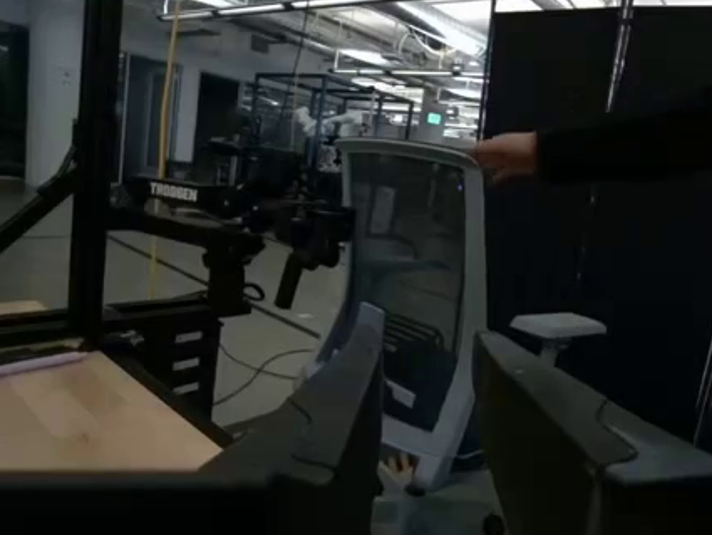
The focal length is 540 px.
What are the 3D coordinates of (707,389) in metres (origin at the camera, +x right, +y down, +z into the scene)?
(0.840, 0.292, 1.258)

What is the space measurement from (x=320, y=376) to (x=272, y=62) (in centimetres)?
482.1

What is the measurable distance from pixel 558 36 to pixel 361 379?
155.0 centimetres

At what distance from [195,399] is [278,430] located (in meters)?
0.916

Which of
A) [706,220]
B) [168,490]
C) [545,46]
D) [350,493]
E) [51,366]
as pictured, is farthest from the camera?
[545,46]

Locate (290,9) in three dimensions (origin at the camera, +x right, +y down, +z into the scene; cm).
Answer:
(-52.8, -210.1, 438.5)

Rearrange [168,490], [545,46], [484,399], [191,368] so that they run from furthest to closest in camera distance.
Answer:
[545,46], [191,368], [484,399], [168,490]

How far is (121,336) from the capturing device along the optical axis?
789 millimetres

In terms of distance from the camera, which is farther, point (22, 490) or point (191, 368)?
point (191, 368)

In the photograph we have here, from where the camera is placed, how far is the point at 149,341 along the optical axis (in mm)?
833

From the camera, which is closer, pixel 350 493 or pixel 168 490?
pixel 168 490

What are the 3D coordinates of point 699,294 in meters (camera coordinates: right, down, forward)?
(0.832, 0.065, 1.275)

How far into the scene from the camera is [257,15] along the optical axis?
4438 millimetres

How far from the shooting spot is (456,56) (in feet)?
14.327

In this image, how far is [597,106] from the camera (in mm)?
1344

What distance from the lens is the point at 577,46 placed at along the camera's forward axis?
4.490 ft

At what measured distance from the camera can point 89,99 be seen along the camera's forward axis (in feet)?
2.287

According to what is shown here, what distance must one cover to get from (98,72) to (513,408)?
755 millimetres

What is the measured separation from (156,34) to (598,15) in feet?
12.627

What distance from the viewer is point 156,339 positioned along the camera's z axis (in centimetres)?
84.4

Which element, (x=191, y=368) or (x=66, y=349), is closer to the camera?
(x=66, y=349)

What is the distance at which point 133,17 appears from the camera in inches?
163.93

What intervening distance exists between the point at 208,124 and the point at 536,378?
460.1cm
